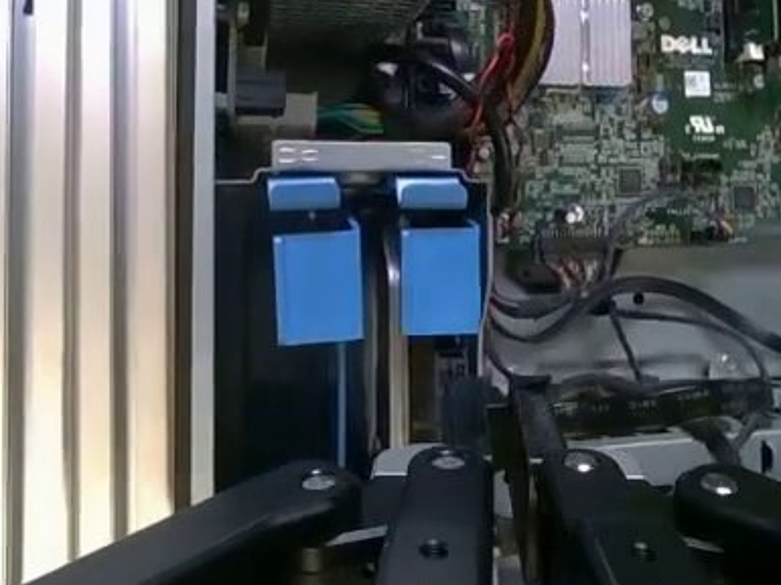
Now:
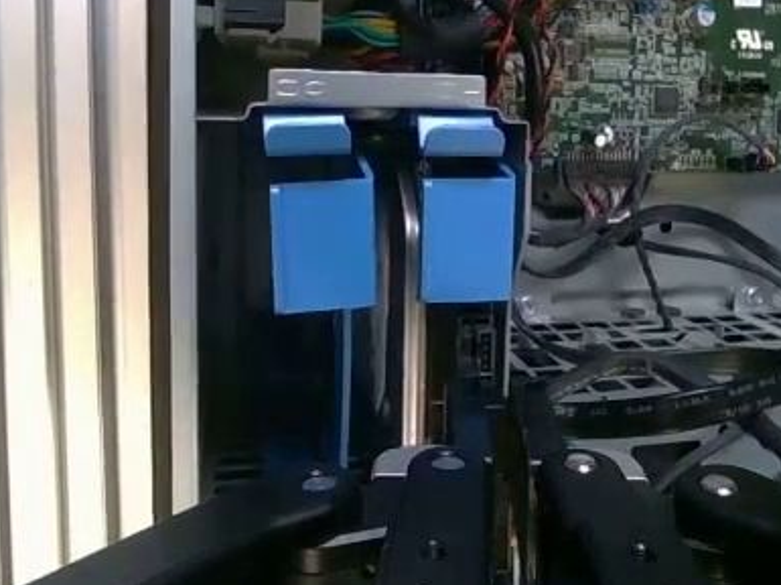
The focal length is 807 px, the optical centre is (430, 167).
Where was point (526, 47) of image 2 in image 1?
[494, 130]
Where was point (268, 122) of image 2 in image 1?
[272, 184]
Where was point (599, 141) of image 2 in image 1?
[570, 218]
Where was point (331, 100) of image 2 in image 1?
[324, 165]
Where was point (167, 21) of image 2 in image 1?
[191, 103]
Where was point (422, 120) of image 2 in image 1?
[399, 181]
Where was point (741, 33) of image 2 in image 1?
[694, 119]
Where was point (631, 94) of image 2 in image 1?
[598, 176]
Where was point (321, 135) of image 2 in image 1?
[315, 191]
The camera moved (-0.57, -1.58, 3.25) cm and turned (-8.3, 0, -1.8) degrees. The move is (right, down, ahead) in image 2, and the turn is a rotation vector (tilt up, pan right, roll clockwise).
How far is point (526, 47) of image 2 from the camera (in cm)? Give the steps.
Match in image 1: (494, 130)
Lens distortion: small
Corrected for the turn = (494, 130) rotated by (8.3, 0, 1.8) degrees = (498, 13)
Parallax in y = 13 − 47 = -34 px
Pixels from centre = 13 − 167 = -154 px
Depth = (focal length × move down − pixels from centre × move ahead) / parallax = (807 × (-1.58) − (-154) × 3.25) / (-34) = (-1275.06 − (-500.5)) / (-34) = -774.56 / (-34) = 22.8 cm
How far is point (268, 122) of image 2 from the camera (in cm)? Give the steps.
Match in image 1: (272, 184)
Lens distortion: small
Corrected for the turn = (272, 184) rotated by (8.3, 0, 1.8) degrees = (272, 62)
Parallax in y = 62 − 122 = -60 px
Pixels from centre = 62 − 167 = -105 px
Depth = (focal length × move down − pixels from centre × move ahead) / parallax = (807 × (-1.58) − (-105) × 3.25) / (-60) = (-1275.06 − (-341.25)) / (-60) = -933.81 / (-60) = 15.6 cm
